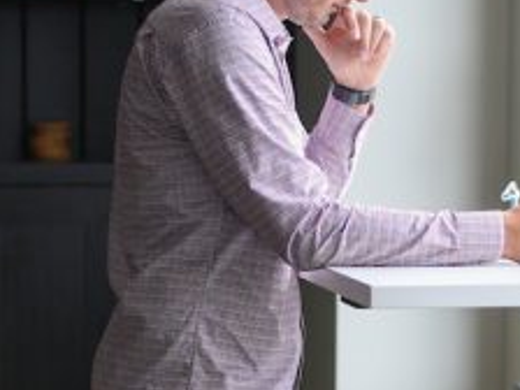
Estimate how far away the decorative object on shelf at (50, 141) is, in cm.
475.0
